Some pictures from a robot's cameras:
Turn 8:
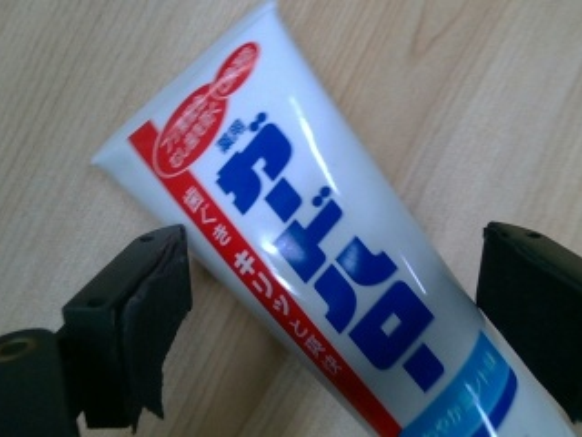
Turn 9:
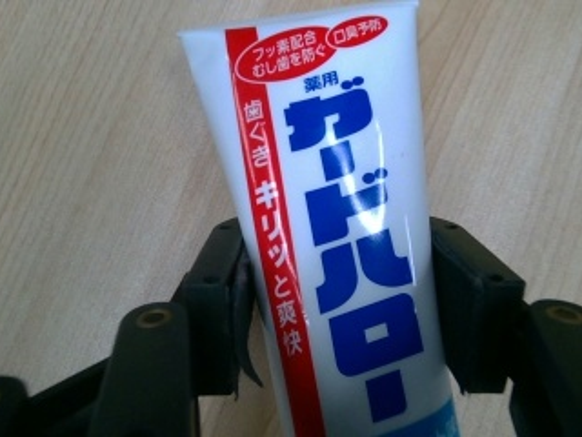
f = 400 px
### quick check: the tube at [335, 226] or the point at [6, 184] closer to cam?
The tube at [335, 226]

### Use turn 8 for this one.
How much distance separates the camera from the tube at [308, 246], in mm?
About 92 mm

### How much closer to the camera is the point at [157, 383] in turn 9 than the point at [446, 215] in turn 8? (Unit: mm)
68 mm

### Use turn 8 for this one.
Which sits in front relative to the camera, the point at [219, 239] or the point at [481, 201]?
The point at [219, 239]

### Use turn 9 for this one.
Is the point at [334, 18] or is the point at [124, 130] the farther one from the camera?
The point at [124, 130]

